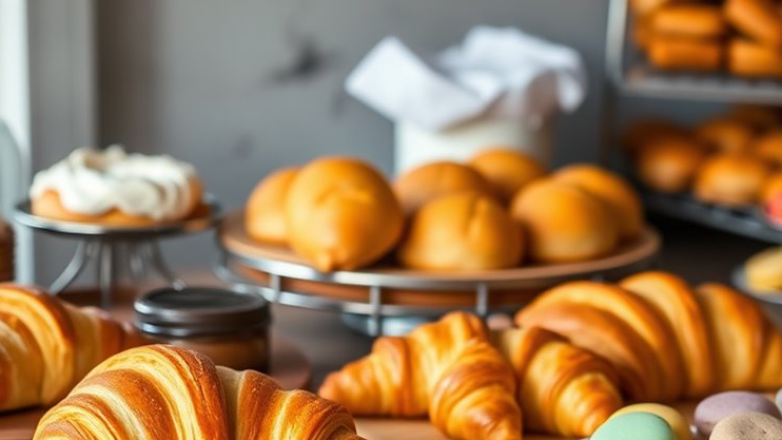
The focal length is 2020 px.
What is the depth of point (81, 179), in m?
1.21
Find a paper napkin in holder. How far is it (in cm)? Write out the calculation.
Location: (471, 95)
Edges: (352, 95), (585, 87)
Size in the image = √((585 - 352)² + (95 - 87)²) = 233 px
Real size ≈ 17.7 cm
Depth = focal length × real size / size in the image = 2020 × 17.7 / 233 = 153.5 cm
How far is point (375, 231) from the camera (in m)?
1.19
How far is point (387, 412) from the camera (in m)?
1.06
